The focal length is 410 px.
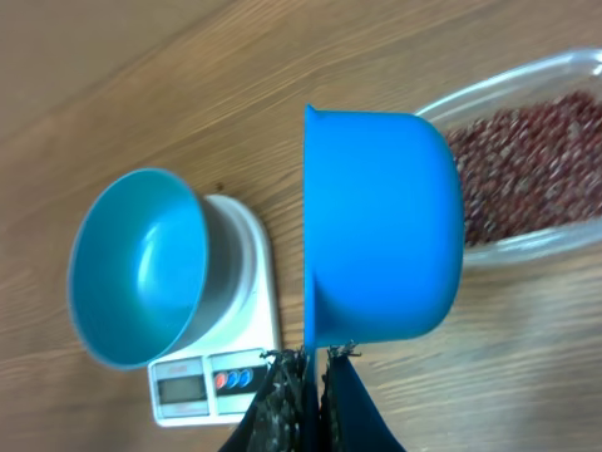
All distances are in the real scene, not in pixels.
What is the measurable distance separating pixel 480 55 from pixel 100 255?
0.396m

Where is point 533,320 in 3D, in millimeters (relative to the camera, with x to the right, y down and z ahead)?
(168, 68, 284)

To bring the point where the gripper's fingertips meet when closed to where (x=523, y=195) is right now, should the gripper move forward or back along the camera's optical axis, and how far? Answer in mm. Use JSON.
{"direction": "forward", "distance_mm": 162}

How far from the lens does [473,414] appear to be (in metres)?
0.291

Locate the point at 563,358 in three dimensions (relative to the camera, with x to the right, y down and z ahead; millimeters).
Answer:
(182, 92, 271)

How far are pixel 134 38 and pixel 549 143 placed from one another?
52.3 centimetres

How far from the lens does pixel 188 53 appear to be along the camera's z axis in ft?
1.737

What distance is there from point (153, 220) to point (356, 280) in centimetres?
36.9

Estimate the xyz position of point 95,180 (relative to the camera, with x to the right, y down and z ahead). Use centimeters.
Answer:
(-27.9, -6.3, 57.0)

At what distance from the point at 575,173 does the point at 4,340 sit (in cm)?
71.7

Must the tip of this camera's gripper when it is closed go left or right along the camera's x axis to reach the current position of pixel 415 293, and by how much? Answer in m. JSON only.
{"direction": "right", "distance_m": 0.021}

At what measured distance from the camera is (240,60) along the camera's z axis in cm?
48.1

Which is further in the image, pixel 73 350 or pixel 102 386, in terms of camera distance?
pixel 73 350

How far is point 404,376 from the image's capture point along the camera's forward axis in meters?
0.321

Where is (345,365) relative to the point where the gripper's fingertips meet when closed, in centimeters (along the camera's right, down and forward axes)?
(0.4, -0.6, -1.2)

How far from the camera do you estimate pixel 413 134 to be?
0.325 ft

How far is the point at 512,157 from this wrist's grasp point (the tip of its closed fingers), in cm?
23.4

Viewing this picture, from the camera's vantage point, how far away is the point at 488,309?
30.0 cm

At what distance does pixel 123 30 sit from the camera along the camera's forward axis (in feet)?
1.769

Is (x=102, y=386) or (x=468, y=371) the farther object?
(x=102, y=386)

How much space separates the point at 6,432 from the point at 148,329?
1.118 ft

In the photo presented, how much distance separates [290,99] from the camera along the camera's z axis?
43.3cm

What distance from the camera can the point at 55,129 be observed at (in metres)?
0.645

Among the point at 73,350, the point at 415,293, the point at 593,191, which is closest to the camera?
the point at 415,293

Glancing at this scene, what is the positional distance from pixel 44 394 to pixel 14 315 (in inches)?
5.35

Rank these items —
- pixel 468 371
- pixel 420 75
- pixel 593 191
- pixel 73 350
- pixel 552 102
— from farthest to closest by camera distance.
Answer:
pixel 73 350, pixel 420 75, pixel 468 371, pixel 552 102, pixel 593 191

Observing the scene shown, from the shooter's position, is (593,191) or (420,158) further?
(593,191)
